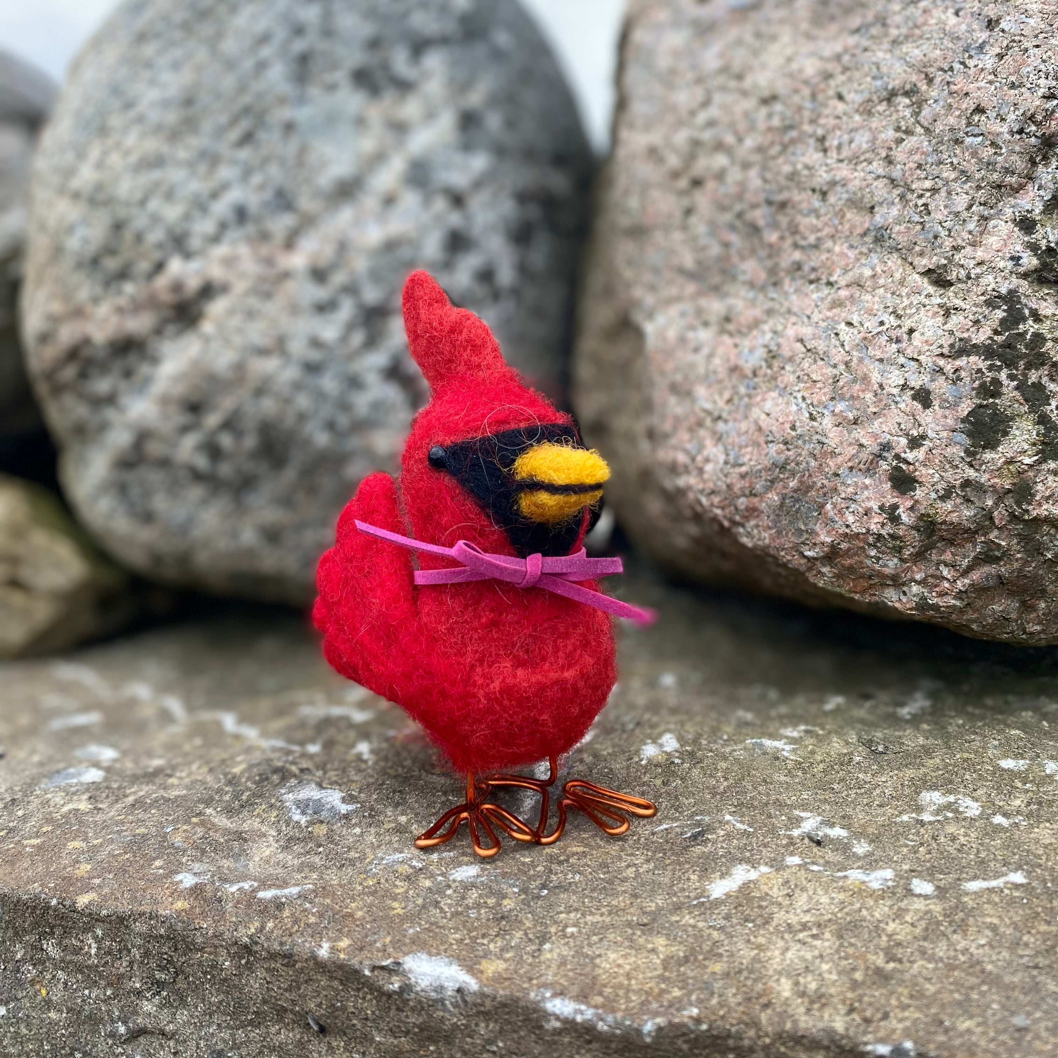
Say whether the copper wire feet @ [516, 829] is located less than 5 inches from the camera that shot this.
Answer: no
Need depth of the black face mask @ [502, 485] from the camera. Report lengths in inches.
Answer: The camera is 9.2 inches from the black face mask @ [502, 485].
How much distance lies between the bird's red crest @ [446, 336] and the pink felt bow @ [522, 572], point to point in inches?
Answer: About 1.8 inches.
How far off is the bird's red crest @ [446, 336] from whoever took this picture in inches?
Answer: It's roughly 9.8 inches from the lens.
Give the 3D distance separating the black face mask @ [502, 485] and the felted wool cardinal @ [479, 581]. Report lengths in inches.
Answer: Estimated: 0.7 inches.
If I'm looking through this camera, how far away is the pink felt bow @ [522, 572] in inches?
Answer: 9.3 inches or so.
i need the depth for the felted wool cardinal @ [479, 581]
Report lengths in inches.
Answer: The felted wool cardinal @ [479, 581] sits about 9.5 inches away.
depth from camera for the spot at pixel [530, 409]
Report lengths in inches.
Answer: Roughly 9.5 inches.
